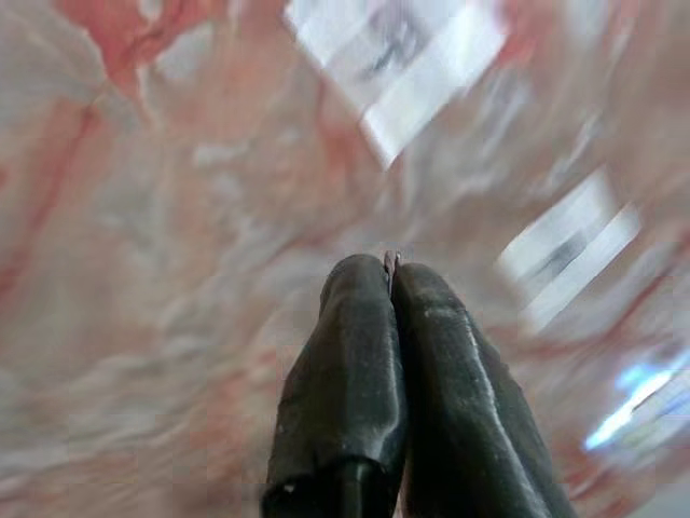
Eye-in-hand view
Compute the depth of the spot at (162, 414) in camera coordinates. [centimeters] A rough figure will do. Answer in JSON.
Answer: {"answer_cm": 31}
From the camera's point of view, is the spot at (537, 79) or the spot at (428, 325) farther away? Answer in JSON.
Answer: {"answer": "spot at (537, 79)"}
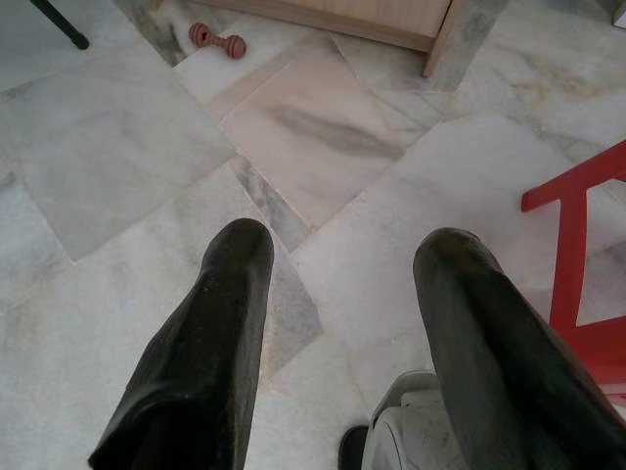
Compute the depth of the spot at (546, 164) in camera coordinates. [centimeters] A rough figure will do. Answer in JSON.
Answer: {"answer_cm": 72}
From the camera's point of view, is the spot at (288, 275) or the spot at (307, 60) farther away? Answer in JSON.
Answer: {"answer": "spot at (307, 60)"}
